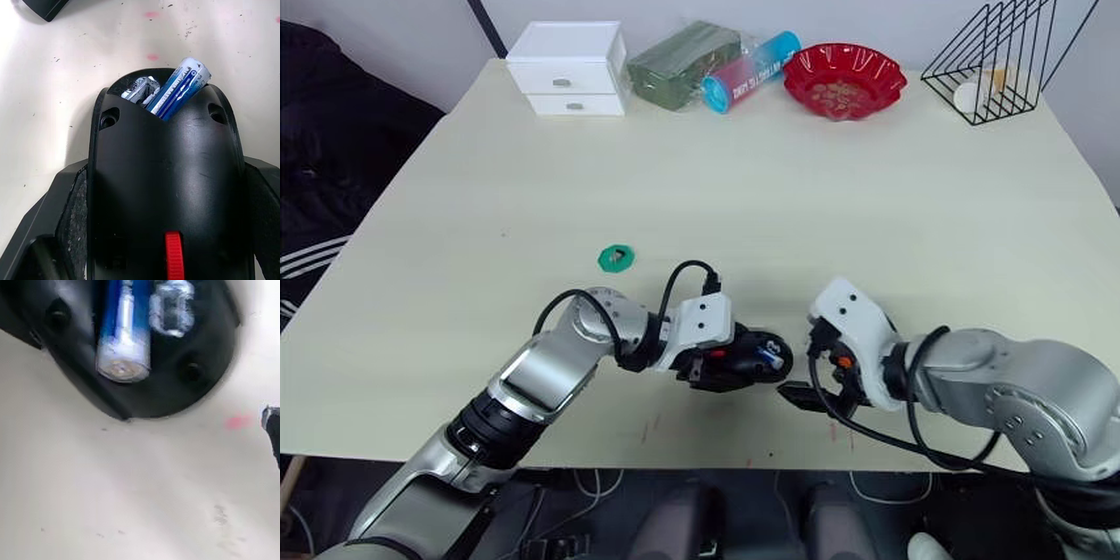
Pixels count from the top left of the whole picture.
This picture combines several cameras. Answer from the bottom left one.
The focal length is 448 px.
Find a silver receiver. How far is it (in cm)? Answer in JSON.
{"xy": [172, 308], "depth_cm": 13.5}
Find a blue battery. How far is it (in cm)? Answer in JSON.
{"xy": [123, 320], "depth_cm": 13.3}
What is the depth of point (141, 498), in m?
0.144
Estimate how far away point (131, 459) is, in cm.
14.8
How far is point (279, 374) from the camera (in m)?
0.142
